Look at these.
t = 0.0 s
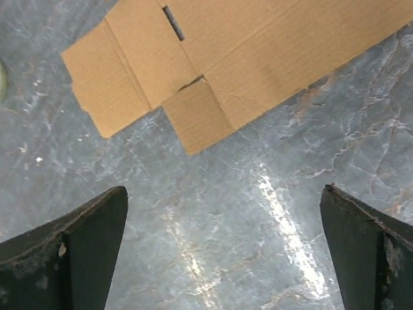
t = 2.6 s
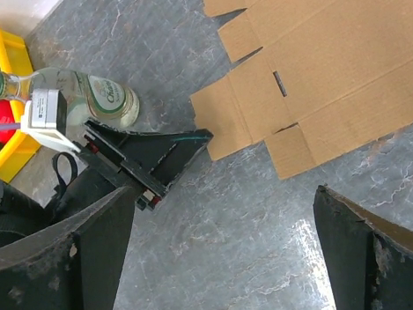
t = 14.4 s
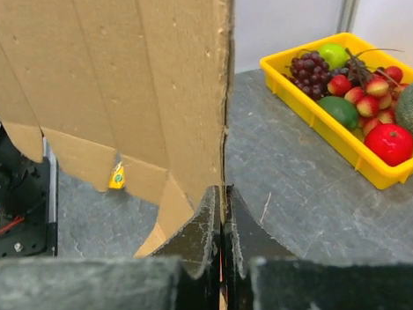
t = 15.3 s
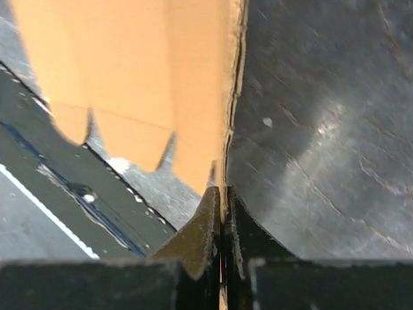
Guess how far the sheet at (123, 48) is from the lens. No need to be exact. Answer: About 0.27 meters.
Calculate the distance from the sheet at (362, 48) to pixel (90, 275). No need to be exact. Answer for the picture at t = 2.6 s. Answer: About 0.30 meters.
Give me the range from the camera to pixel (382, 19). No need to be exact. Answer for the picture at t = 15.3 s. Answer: About 0.20 meters.
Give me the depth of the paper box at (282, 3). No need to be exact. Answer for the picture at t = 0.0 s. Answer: About 0.22 meters.
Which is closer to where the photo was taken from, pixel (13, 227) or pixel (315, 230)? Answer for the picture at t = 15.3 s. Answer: Pixel (315, 230).
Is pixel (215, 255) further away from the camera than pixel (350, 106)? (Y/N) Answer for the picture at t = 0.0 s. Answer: Y.
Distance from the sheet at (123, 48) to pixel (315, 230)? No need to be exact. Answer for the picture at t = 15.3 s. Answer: About 0.21 meters.
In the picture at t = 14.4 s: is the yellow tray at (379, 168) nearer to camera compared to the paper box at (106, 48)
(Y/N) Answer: N.
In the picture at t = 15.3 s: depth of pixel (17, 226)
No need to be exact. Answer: About 0.45 meters.
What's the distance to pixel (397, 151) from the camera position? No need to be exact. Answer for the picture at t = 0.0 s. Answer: About 0.20 meters.
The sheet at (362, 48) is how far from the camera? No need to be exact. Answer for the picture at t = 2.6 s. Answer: About 0.30 meters.
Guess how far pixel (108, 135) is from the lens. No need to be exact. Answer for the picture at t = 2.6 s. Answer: About 0.33 meters.
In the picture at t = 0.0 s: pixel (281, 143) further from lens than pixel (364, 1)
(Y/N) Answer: Y.
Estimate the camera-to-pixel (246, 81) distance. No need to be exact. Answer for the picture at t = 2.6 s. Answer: About 0.37 meters.
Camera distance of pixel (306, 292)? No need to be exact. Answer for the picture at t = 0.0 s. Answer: About 0.24 meters.
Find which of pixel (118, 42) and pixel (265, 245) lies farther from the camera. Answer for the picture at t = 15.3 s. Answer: Pixel (118, 42).
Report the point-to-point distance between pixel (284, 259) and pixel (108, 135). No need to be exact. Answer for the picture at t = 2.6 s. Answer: About 0.21 meters.
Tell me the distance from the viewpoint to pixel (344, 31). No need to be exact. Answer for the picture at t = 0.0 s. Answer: About 0.20 meters.
